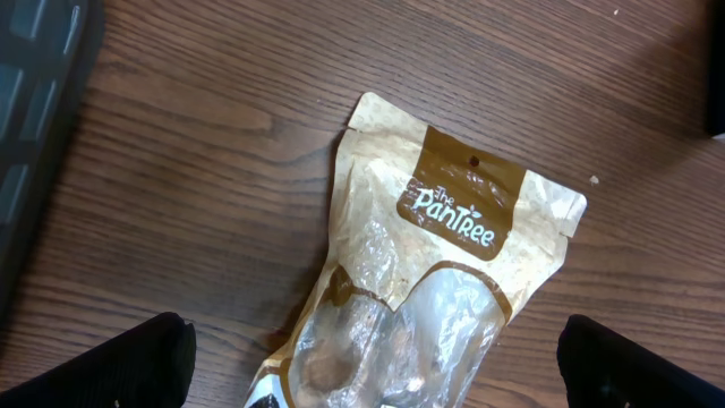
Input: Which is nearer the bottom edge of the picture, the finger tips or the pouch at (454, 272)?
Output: The finger tips.
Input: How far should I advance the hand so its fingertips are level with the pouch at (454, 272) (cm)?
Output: 10.7 centimeters.
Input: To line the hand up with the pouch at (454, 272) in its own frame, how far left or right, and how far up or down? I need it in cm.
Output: Right 5.3 centimeters, down 5.8 centimeters.
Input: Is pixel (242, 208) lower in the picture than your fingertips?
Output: No.
